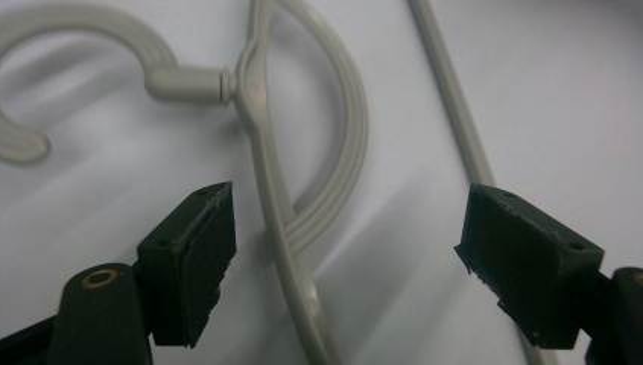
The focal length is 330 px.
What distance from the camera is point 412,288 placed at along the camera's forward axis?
0.394 ft

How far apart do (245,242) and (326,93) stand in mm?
77

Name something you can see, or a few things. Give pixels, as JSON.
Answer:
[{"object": "hook", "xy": [73, 17]}]

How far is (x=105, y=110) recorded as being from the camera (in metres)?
0.133

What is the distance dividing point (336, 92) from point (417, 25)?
0.235ft

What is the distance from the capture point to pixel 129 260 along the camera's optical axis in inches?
4.38

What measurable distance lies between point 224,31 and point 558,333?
170 millimetres

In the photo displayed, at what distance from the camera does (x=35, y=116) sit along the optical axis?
12.8 centimetres

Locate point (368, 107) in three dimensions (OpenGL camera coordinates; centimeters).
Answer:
(2.2, 3.5, -15.3)

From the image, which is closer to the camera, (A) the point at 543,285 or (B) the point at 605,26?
(A) the point at 543,285

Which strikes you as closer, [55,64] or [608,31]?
[55,64]

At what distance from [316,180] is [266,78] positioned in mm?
53

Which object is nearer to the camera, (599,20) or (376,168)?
(376,168)

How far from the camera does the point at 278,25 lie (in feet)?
0.543

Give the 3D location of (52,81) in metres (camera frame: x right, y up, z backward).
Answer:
(-0.111, 0.042, -0.135)

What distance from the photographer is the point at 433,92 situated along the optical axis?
163 mm

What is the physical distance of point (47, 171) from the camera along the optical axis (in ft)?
0.392

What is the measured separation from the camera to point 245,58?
0.143 meters
